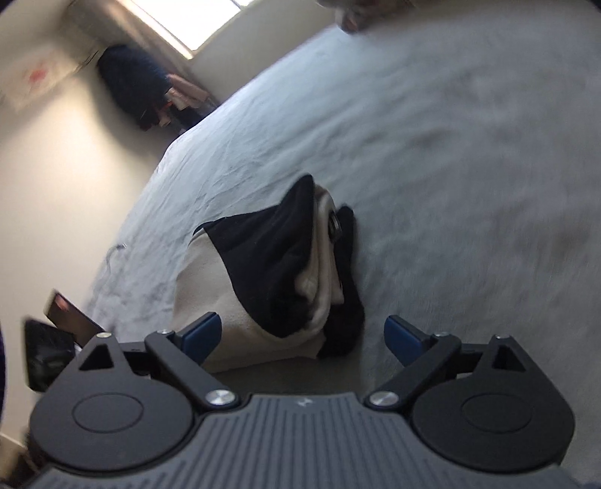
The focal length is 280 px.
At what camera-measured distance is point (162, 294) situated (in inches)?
16.91

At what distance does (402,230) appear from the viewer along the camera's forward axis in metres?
0.201

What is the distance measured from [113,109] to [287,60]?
2.010 m

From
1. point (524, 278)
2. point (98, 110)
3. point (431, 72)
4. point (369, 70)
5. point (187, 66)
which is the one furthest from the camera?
point (187, 66)

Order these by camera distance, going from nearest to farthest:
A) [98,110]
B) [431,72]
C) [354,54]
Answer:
1. [431,72]
2. [354,54]
3. [98,110]

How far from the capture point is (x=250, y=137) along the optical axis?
603mm

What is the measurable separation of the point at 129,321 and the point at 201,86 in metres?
2.537

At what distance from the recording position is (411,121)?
266 mm

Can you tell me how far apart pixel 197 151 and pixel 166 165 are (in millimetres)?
552

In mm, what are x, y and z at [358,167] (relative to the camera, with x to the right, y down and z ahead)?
(59, -85, 280)

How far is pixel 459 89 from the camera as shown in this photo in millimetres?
242

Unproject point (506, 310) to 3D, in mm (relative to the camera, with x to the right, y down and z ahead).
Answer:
(113, 34, 121)

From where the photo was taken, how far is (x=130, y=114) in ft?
6.703

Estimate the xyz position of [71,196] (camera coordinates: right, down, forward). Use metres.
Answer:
(-1.744, -0.399, 1.545)

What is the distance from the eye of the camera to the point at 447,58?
0.289 meters

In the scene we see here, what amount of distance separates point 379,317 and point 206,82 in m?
2.792

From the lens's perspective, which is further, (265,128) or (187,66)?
(187,66)

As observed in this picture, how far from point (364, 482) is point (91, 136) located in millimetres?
2690

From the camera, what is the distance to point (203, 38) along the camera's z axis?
1.950 meters

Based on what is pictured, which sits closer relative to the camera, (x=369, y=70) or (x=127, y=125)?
(x=369, y=70)

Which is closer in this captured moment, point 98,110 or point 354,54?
point 354,54

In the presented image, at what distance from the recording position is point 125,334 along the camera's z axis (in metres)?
0.455

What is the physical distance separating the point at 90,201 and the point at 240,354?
7.329 feet
